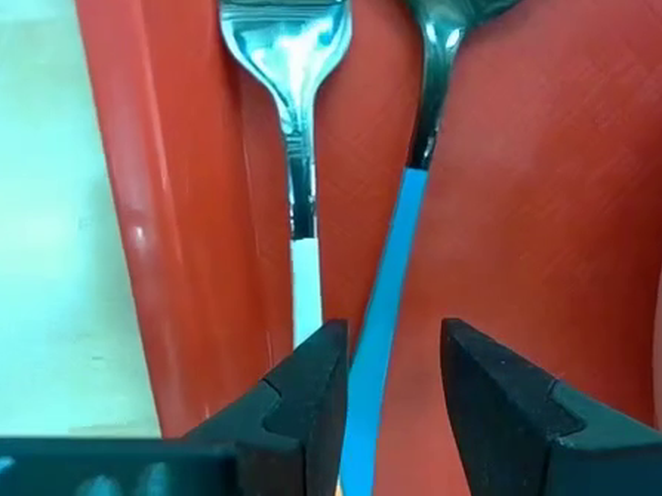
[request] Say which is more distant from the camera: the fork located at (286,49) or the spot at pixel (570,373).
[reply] the spot at pixel (570,373)
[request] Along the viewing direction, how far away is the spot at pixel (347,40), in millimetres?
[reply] around 101 mm
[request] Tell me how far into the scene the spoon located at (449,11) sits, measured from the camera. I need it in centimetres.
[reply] around 10.1 cm
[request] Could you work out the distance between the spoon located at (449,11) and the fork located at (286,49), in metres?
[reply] around 0.035 m
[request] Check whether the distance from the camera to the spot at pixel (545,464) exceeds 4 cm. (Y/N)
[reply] Y
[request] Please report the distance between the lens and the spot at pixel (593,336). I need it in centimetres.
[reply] around 12.0 cm
